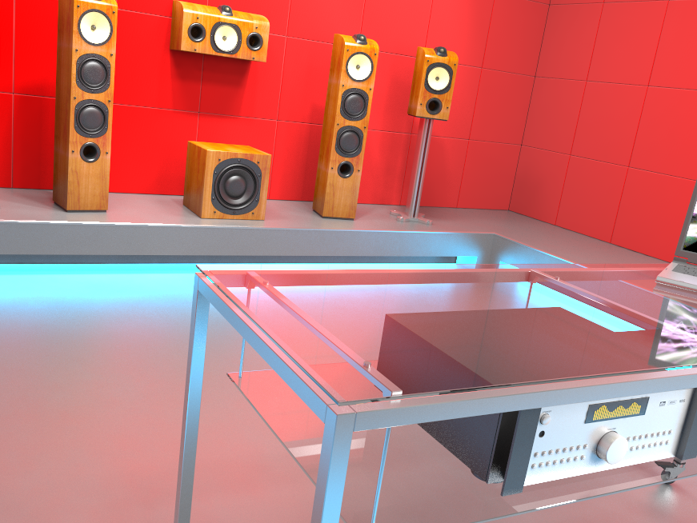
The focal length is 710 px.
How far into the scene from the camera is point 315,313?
3.54 ft

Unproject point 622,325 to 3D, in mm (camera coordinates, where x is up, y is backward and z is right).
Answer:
(-112, -1244, 475)

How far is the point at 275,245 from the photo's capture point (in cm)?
375

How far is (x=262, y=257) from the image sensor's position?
3959 mm

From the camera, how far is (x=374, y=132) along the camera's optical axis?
4.76 meters

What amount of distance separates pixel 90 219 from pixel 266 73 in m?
1.52

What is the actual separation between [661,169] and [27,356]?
3.68 metres

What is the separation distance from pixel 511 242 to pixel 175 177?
205 centimetres

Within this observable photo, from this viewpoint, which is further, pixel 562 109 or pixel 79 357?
pixel 562 109

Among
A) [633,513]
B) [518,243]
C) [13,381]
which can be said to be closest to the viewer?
[633,513]

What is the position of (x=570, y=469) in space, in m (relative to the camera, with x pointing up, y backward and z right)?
(-0.32, -1.09, 0.34)

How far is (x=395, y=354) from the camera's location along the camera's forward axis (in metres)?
0.96

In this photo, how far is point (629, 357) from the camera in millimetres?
1081

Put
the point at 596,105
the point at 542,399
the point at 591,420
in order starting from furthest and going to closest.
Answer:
1. the point at 596,105
2. the point at 591,420
3. the point at 542,399

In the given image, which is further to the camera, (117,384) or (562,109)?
(562,109)

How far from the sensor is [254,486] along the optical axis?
5.98 ft

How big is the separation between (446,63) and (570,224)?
1.52 metres

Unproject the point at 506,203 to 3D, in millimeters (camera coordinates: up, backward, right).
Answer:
(444, -5483, 1213)

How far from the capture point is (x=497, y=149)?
17.4 feet

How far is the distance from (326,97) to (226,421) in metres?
2.84

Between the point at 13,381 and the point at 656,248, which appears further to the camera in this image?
the point at 656,248

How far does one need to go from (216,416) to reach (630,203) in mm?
3339

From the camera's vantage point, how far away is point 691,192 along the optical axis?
417 centimetres
